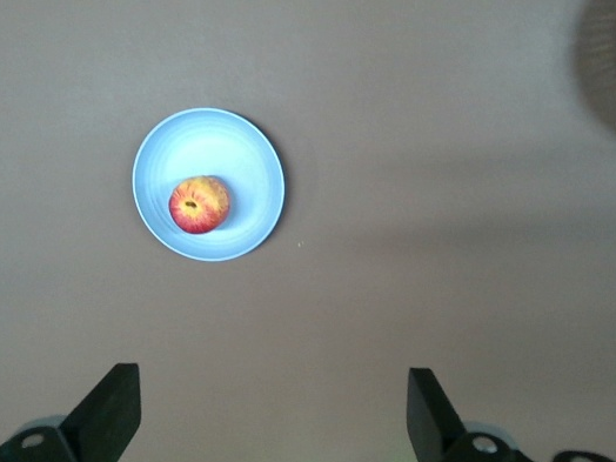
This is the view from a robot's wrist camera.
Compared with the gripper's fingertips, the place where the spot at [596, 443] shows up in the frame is lower.
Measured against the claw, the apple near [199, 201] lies left.
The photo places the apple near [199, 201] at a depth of 55.7 centimetres.
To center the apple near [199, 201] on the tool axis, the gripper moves 11.8 centimetres to the left and 5.2 centimetres up.
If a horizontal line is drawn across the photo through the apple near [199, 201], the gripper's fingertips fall below it.
